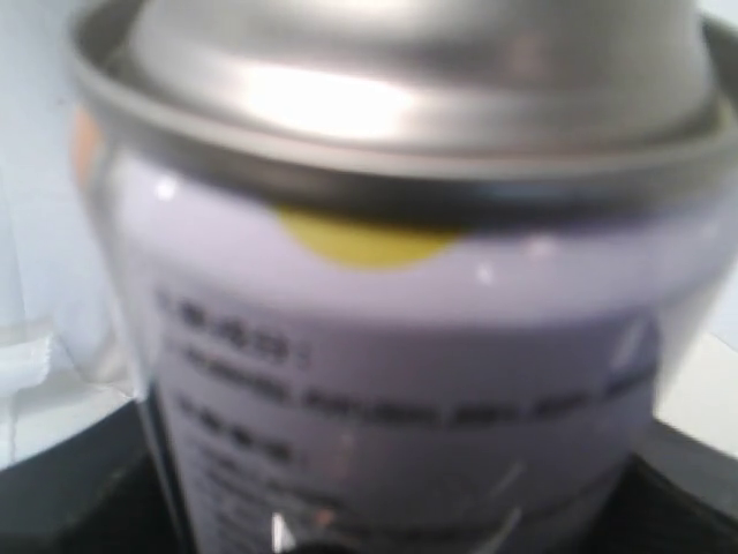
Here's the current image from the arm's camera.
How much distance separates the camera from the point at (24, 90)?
about 47.0 cm
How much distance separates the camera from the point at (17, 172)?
about 50.2 cm
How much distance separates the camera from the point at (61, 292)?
about 59.6 cm
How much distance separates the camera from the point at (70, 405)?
about 65.7 cm
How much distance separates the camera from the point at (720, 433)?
about 20.6 cm
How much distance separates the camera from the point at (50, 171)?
about 51.8 cm
